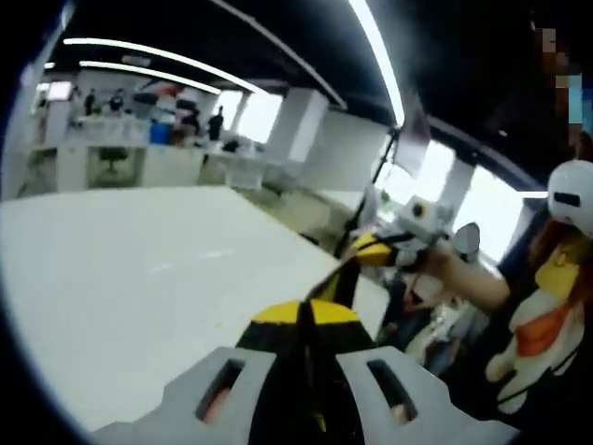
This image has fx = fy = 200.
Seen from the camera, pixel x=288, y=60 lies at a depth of 310.5 cm.
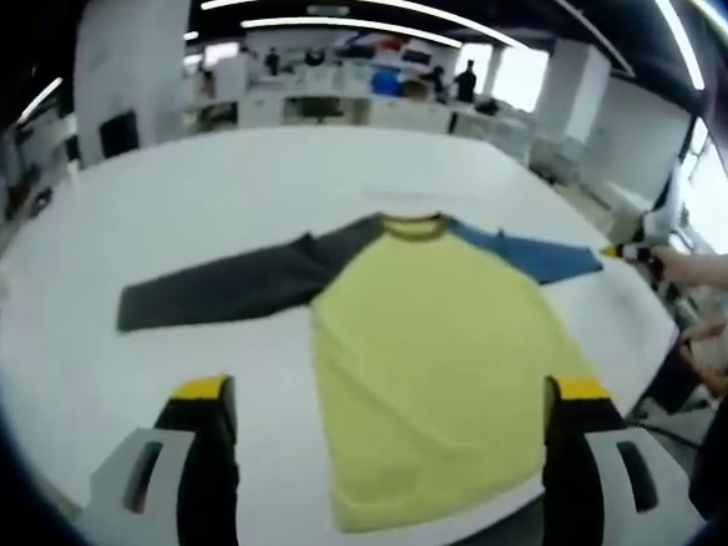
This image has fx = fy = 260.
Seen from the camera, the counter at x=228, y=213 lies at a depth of 44.1 cm.
